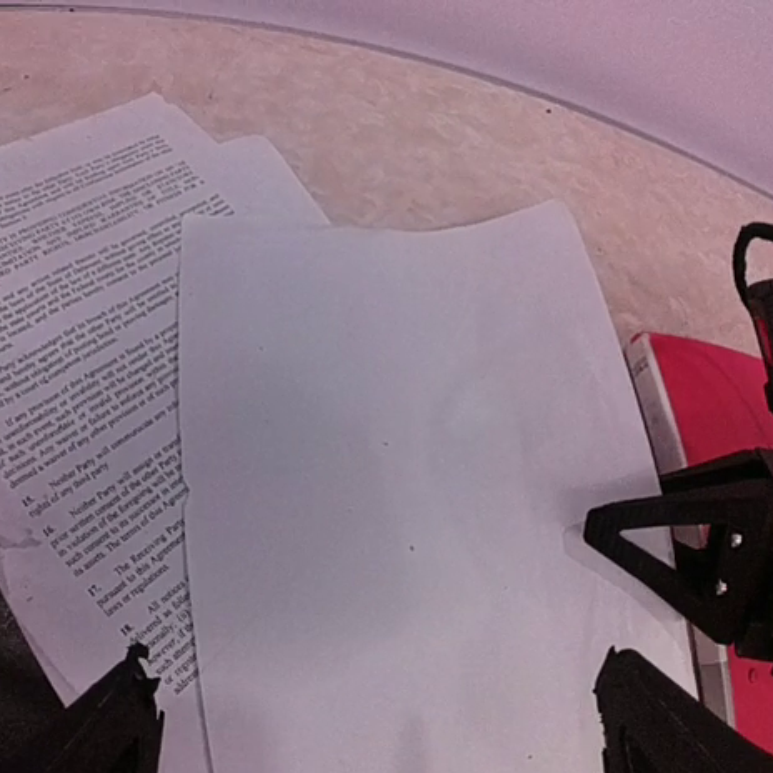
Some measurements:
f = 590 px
Operator: If the hand keeps moving straight where it points, how far until the fingertips are level with the blank white sheet at pixel (x=410, y=408)? (Unit: centimetres) Number only.
Robot: 17.1
Operator: Do I correct left or right to get aligned with the blank white sheet at pixel (x=410, y=408)?
Robot: right
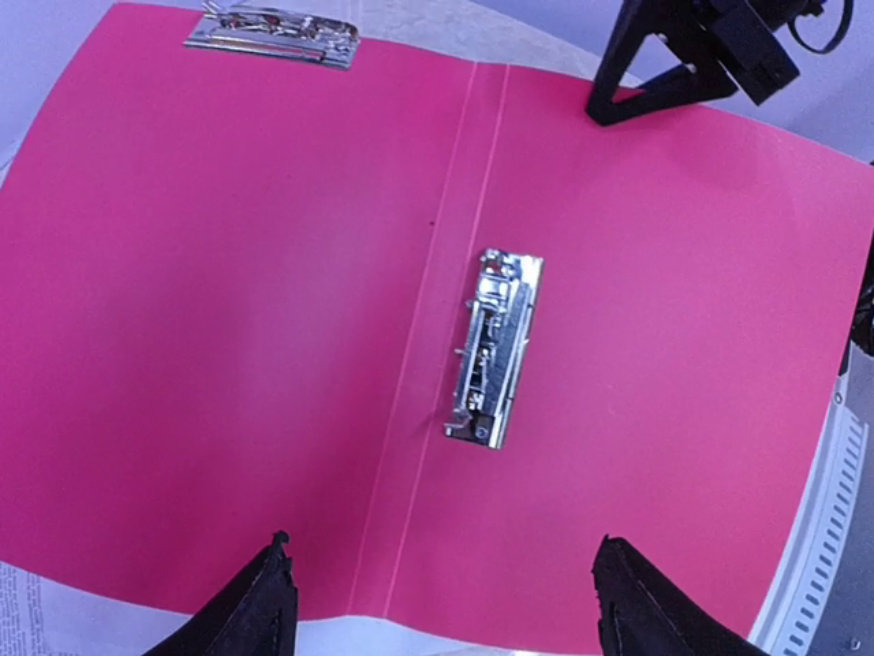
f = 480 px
Operator: If the hand keeps moving straight where it points, how far until the fingertips are level with the red folder at pixel (x=243, y=238)? (Unit: centimetres) Number only.
Robot: 15.1
Operator: Do I correct left or right to get aligned with the red folder at pixel (x=243, y=238)?
Robot: left
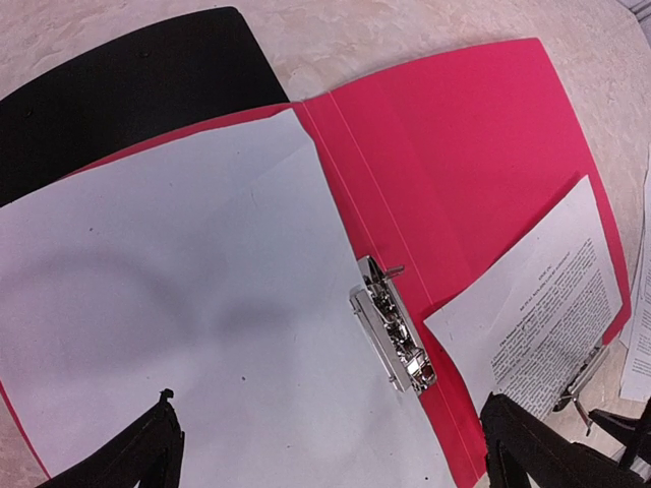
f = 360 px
Operator: If the hand keeps moving straight where it points, how far until the fingertips are level with the red folder at pixel (x=449, y=151)? (Unit: centimetres) Number only.
Robot: 18.1
Operator: Do I correct left or right to get aligned with the red folder at pixel (x=449, y=151)?
Robot: right
